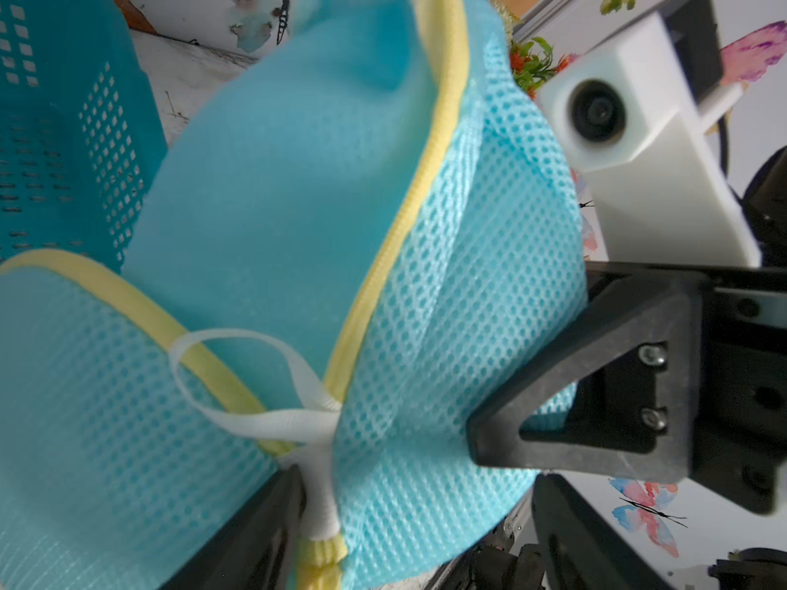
- For someone standing behind the camera and looking the same way, is the rigid teal plastic basket seen at (x=51, y=138) to their left or right?
= left
- Would the test x < width / 2 evaluate to true for the rigid teal plastic basket seen at (x=51, y=138)?
= yes
